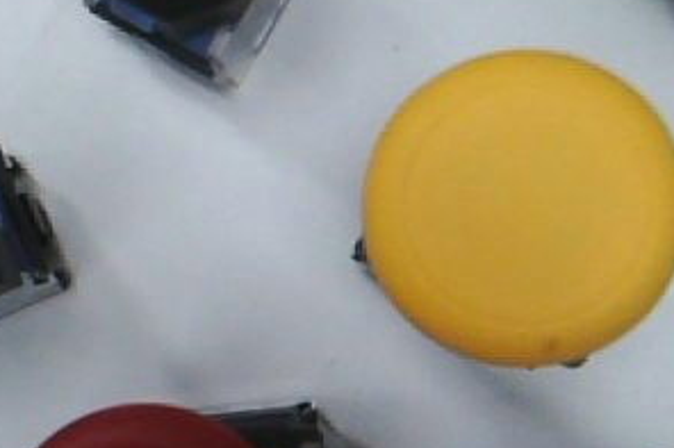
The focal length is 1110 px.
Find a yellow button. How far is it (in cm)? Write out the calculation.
Position in the image: (527, 178)
Edges: (525, 53), (525, 364)
Size in the image = 364 - 53 = 311 px
Real size ≈ 3.7 cm
Distance = focal length × real size / size in the image = 1110 × 3.7 / 311 = 13.2 cm
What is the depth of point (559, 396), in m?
0.20
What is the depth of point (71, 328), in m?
0.21
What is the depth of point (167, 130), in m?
0.21
